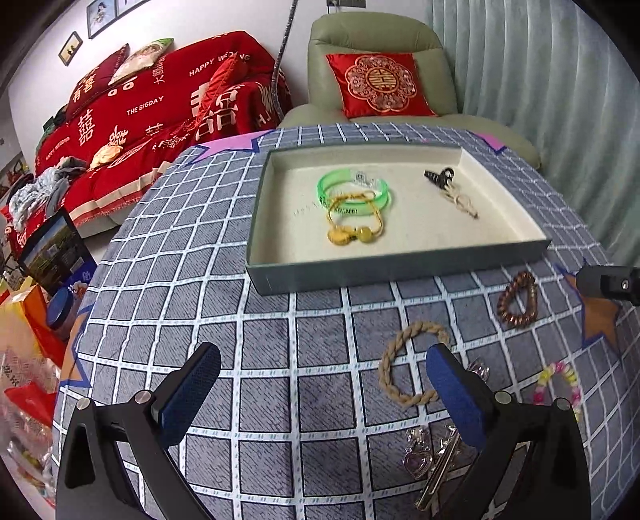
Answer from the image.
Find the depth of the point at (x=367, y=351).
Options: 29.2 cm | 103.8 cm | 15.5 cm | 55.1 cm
15.5 cm
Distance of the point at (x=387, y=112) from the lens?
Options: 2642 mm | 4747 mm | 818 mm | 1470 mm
818 mm
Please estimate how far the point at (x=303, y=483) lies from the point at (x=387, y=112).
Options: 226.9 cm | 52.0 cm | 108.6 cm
108.6 cm
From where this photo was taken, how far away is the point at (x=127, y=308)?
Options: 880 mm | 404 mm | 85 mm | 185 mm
185 mm
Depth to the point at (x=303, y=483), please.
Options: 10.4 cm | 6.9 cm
10.4 cm
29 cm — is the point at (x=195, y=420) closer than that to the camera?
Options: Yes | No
Yes
